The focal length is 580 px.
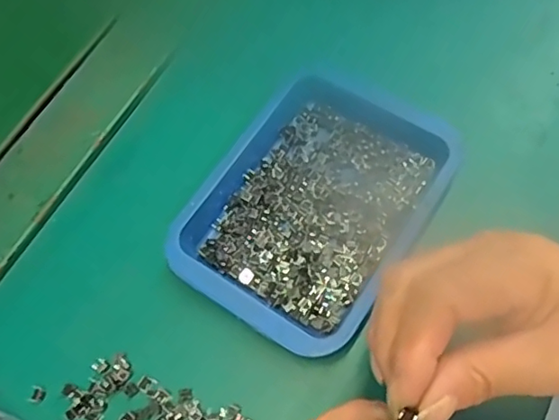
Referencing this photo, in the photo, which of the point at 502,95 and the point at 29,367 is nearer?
the point at 29,367

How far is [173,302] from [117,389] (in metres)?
0.06

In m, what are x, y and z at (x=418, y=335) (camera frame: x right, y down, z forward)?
(0.048, 0.044, 0.198)

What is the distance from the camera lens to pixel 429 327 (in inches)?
7.78

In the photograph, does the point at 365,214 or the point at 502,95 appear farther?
the point at 502,95

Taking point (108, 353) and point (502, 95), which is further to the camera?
point (502, 95)

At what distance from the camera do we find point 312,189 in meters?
0.34

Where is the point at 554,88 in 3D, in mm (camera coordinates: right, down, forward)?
(176, -78, 359)

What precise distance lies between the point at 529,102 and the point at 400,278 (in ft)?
0.70

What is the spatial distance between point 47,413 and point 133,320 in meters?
0.06

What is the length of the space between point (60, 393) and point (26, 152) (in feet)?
0.50

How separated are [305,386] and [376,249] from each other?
85 mm

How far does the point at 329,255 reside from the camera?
32.7cm

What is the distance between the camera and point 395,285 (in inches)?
8.32

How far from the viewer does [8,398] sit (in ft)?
1.06

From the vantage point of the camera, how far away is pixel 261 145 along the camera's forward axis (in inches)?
14.25

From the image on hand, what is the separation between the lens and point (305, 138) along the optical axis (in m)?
0.36

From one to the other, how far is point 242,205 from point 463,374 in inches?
7.06

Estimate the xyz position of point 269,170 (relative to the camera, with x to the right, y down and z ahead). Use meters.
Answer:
(-0.006, -0.024, 0.353)

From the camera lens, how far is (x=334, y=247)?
1.079 feet

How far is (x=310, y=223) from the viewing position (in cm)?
33.5
